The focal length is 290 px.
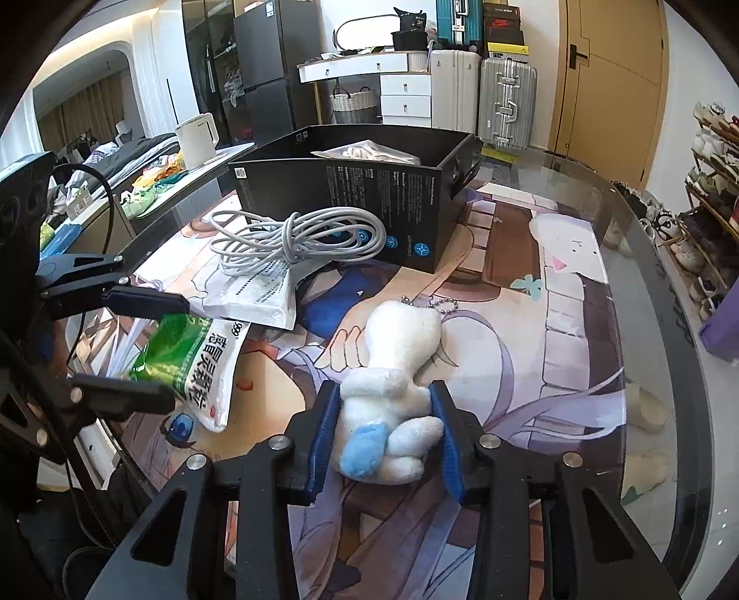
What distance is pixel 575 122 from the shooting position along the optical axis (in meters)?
1.377

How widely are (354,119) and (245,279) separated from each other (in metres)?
2.088

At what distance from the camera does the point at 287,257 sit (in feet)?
0.547

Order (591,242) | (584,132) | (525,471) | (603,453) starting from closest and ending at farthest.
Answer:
(525,471) < (603,453) < (591,242) < (584,132)

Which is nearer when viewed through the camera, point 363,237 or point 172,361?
point 172,361

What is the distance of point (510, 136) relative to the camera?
1.361m

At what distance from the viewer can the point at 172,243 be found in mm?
250

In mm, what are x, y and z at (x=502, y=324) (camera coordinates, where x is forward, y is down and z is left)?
(159, 3, -71)

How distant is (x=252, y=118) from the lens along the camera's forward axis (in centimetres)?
184.8

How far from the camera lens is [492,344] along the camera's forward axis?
15.0 cm

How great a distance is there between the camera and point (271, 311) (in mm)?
151

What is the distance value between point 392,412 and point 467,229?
179mm

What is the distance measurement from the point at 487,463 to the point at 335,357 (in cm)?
9.8

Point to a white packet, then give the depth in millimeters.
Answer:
(258, 300), 157 millimeters

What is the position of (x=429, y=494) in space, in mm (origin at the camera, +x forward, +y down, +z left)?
(102, 73, -19)

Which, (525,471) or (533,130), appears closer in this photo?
(525,471)

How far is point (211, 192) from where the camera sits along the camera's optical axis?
1.145ft

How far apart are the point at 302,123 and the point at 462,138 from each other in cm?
230.9
